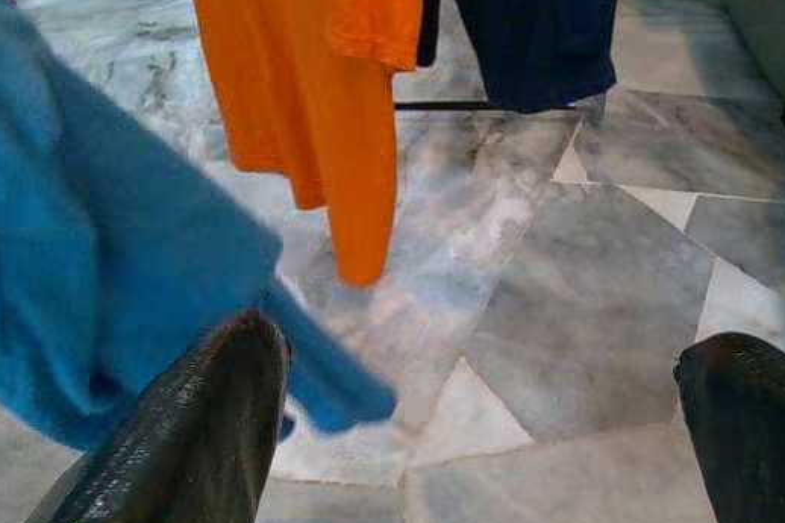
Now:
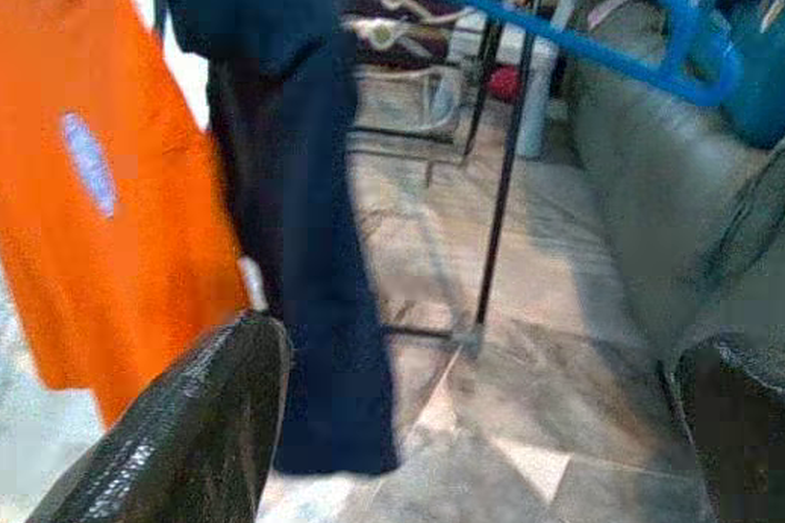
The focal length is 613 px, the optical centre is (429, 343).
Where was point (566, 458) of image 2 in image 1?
[694, 196]
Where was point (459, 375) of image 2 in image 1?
[585, 140]
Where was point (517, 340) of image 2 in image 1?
[637, 107]
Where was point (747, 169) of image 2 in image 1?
out of view
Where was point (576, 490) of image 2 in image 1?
[706, 219]
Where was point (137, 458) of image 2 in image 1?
on the gripper
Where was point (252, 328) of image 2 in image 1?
on the gripper
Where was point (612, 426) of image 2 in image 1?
[738, 168]
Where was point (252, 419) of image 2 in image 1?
on the gripper
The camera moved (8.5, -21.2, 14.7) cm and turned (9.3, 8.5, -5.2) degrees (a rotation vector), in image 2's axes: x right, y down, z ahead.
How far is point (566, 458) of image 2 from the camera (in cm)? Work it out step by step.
In image 1: (694, 196)
Lens distortion: small
Without the rotation = (694, 196) rotated by (-9.3, -8.5, 5.2) degrees = (594, 322)
Disparity in y = 322 − 458 = -136 px
Pixels from centre = 322 − 343 = -21 px
Depth = (focal length × move down − pixels from centre × move ahead) ÷ disparity = (613 × (-21.2) − (-21) × 14.7) ÷ (-136) = (-12995.6 − (-308.7)) ÷ (-136) = -12686.9 ÷ (-136) = 93.3 cm
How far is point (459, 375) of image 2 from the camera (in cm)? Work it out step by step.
In image 1: (585, 140)
Lens distortion: small
Without the rotation = (585, 140) rotated by (-9.3, -8.5, 5.2) degrees = (499, 259)
Disparity in y = 259 − 375 = -116 px
Pixels from centre = 259 − 343 = -84 px
Depth = (focal length × move down − pixels from centre × move ahead) ÷ disparity = (613 × (-21.2) − (-84) × 14.7) ÷ (-116) = (-12995.6 − (-1234.8)) ÷ (-116) = -11760.8 ÷ (-116) = 101.4 cm
